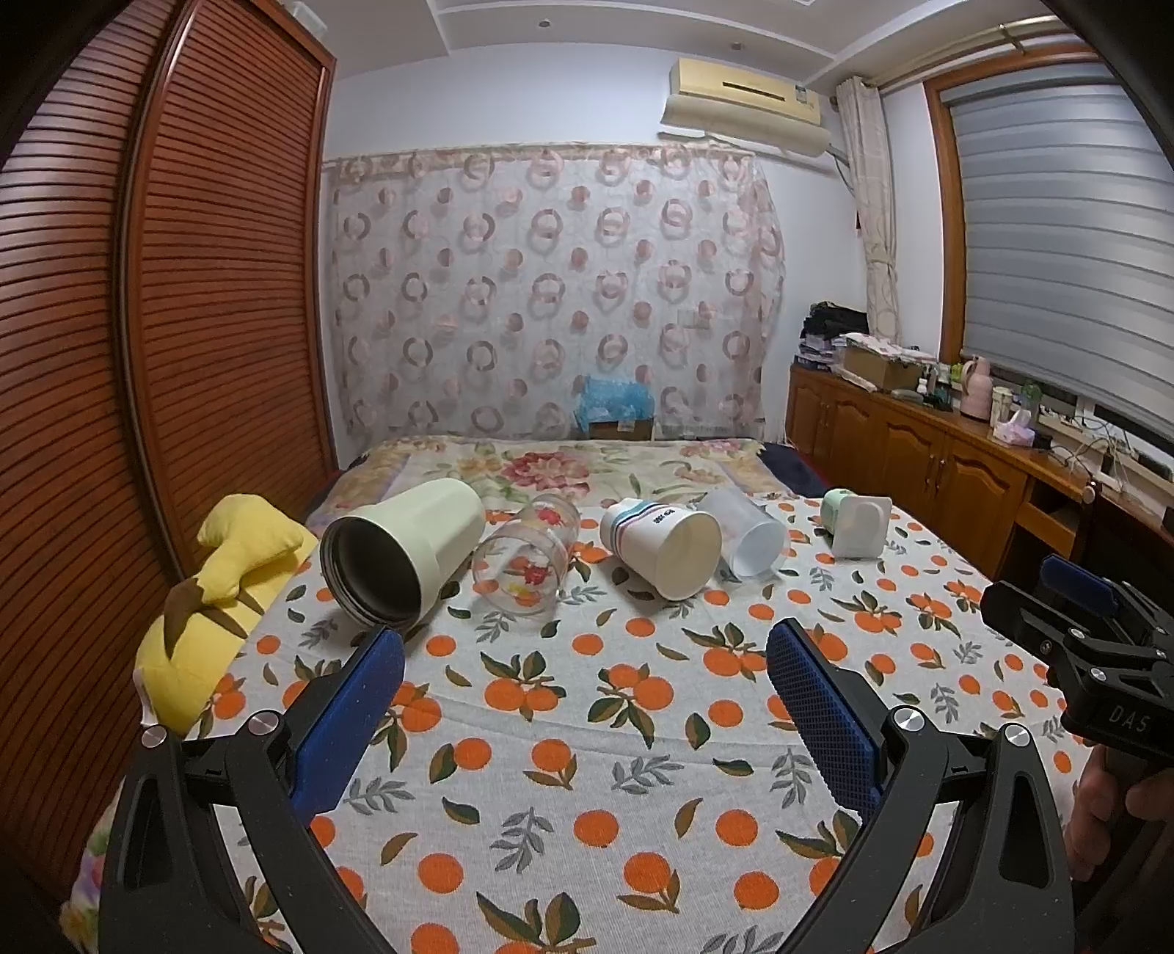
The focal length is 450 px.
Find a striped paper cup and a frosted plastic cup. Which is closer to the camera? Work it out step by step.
Striped paper cup: pixel (665, 547), depth ≈ 31.8 cm
Frosted plastic cup: pixel (745, 540), depth ≈ 35.4 cm
Comparison: 31.8 < 35.4
Answer: striped paper cup
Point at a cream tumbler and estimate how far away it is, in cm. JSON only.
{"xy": [404, 558], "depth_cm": 26.7}
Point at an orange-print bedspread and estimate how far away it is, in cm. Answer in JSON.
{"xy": [588, 734], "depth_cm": 22.7}
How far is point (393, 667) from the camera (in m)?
0.103
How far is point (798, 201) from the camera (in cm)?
186.2
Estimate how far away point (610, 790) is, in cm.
19.3
